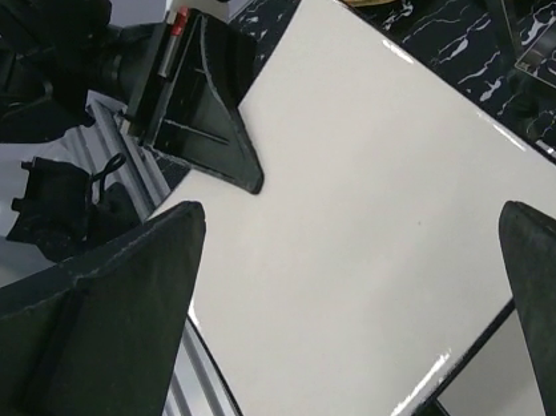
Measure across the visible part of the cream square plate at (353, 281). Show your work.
True span ≈ 20.6 cm
Opposite edges: (230, 390), (454, 91)
Span in pixels = √((454 - 230)² + (390 - 91)²) = 374 px
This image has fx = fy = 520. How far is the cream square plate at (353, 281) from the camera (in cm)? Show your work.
Distance from the camera = focal length · true span / span in pixels = 520 · 20.6 / 374 = 28.6 cm
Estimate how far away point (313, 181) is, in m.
0.301
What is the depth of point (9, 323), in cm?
6.8
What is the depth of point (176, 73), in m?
0.346
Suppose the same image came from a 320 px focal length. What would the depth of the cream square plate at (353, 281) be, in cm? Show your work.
Distance from the camera = focal length · true span / span in pixels = 320 · 20.6 / 374 = 17.6 cm
